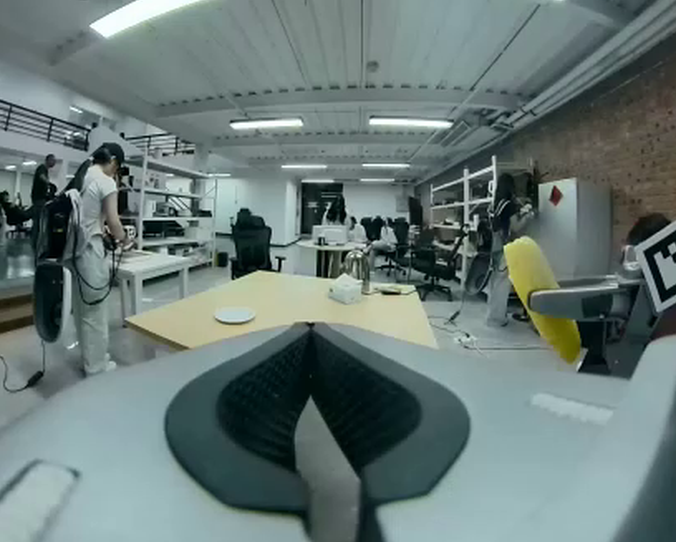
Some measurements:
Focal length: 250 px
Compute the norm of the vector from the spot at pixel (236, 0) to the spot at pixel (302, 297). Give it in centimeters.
222.5cm

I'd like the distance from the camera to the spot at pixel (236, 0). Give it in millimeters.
1074mm

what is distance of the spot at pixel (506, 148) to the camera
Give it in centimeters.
358.7cm

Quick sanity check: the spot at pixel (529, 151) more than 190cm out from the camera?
yes

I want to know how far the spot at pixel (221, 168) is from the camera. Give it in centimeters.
512.4cm

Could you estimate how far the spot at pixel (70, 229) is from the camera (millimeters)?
904mm

